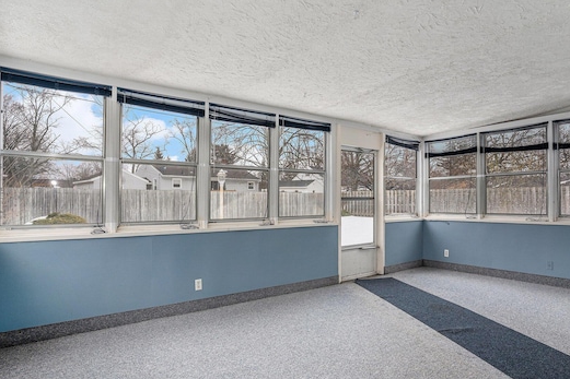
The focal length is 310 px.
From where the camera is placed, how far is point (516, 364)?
219 centimetres

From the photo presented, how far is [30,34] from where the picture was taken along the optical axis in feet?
8.21

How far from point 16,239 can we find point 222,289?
1923mm

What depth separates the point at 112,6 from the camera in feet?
6.86

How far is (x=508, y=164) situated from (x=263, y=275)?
4.19 m

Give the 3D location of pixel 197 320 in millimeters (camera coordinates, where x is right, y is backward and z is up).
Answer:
(-901, -3267, -1373)

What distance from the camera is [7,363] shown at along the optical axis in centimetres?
251

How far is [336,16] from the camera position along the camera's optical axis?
209 centimetres

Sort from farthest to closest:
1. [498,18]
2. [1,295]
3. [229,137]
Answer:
[229,137]
[1,295]
[498,18]

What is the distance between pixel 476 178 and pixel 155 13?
5.09m

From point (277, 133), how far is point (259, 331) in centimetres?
246

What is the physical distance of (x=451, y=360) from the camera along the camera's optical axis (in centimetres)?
229

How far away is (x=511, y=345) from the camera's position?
247cm

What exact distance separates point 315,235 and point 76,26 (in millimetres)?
3322

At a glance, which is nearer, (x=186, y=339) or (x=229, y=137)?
(x=186, y=339)

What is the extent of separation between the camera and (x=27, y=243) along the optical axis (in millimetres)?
2850

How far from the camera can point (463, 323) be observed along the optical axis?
9.68 feet

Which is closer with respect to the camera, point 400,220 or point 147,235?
point 147,235

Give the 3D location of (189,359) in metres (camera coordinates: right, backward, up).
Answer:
(-0.74, -2.48, -1.35)

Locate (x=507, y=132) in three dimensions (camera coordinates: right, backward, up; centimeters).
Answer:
(358, -470, 92)

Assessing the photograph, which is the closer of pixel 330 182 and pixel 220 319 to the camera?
pixel 220 319

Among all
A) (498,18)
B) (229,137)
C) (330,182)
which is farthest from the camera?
(330,182)

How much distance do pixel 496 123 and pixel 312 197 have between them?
10.6ft
